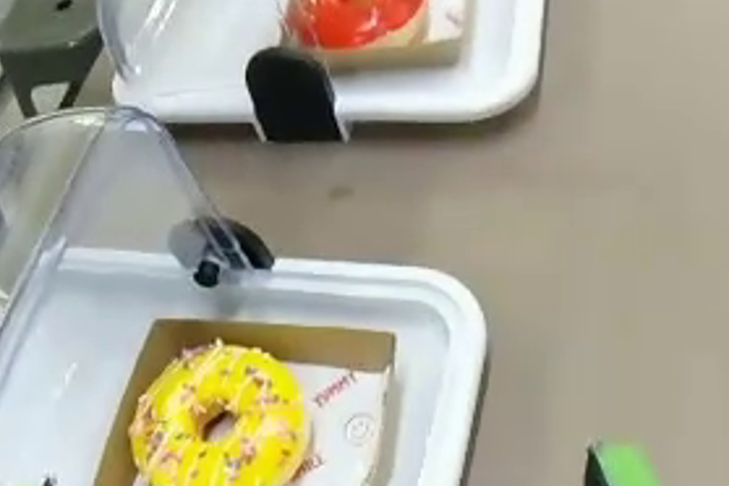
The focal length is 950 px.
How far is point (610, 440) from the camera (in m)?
0.45
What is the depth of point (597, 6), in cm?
63.6
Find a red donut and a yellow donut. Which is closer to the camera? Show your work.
Red donut: pixel (364, 1), depth: about 65.3 cm
Yellow donut: pixel (231, 471), depth: about 44.8 cm
Depths: 44.8 < 65.3
Answer: yellow donut
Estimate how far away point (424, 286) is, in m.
0.50
